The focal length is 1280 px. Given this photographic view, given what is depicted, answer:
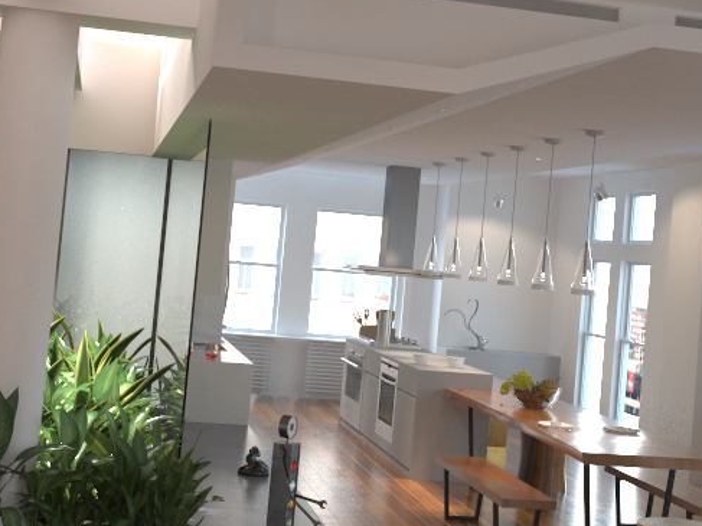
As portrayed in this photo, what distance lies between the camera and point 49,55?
212 inches

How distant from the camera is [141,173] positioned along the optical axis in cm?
977

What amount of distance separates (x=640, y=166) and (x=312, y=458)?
164 inches

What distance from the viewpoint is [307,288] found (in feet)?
47.7

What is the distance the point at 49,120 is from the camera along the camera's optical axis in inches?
213

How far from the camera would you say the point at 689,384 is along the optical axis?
10.8 m

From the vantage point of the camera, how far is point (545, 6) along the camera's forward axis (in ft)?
15.7

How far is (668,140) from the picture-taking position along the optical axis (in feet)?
25.6

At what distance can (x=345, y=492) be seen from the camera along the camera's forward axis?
9.05 metres

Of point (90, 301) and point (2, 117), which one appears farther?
point (90, 301)

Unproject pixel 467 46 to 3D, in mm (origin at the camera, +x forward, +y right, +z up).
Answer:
(4693, 433, 801)

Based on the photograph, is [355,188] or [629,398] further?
[355,188]

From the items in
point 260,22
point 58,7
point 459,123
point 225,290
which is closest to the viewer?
point 260,22

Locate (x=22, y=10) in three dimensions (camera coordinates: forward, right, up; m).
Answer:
(5.37, -1.39, 1.07)

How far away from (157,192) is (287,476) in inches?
180

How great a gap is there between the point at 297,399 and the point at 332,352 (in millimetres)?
697

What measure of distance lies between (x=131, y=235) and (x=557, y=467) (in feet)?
12.1

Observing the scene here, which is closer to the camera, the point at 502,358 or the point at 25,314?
the point at 25,314

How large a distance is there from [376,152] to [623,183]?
10.9 feet

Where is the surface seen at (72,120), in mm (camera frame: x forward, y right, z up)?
(9576, -2085, 1072)

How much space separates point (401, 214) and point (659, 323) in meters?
2.58

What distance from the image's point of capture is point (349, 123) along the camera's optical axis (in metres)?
5.92

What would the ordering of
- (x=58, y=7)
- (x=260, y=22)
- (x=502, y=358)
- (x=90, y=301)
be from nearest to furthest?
(x=260, y=22), (x=58, y=7), (x=90, y=301), (x=502, y=358)
